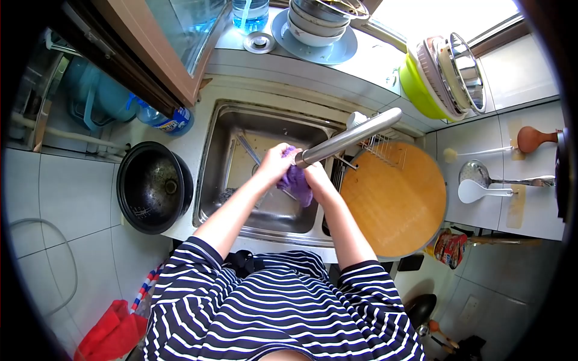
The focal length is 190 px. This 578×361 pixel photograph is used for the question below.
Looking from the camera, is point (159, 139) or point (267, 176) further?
point (159, 139)

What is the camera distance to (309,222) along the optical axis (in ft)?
2.016

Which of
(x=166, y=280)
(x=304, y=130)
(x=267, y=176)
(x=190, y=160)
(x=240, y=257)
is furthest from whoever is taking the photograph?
(x=304, y=130)

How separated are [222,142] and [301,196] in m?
0.389

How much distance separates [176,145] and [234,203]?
0.340m

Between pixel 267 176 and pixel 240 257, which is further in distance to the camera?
pixel 240 257

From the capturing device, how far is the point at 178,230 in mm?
507

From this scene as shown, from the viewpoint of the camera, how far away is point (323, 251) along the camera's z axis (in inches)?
22.28

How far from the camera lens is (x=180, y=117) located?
43.5 centimetres

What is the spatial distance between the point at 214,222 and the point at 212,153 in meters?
0.437

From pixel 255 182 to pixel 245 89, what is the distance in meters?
0.346

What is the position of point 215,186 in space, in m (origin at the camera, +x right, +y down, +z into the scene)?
(-0.278, 0.043, 0.702)

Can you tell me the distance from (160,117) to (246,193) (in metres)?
0.306

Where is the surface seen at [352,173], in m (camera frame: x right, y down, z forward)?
(0.231, -0.007, 0.608)

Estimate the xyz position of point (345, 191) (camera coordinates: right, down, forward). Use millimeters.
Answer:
(211, 54, 617)

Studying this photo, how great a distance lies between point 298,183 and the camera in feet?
1.465

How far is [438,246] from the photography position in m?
0.493

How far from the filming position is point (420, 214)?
47.4cm

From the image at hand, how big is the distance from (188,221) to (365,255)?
1.645 ft

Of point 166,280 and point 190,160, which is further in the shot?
point 190,160

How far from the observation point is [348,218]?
1.161 feet

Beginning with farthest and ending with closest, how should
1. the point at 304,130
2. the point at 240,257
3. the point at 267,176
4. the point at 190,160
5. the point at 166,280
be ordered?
1. the point at 304,130
2. the point at 190,160
3. the point at 240,257
4. the point at 267,176
5. the point at 166,280

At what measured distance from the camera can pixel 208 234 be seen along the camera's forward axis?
0.291 m
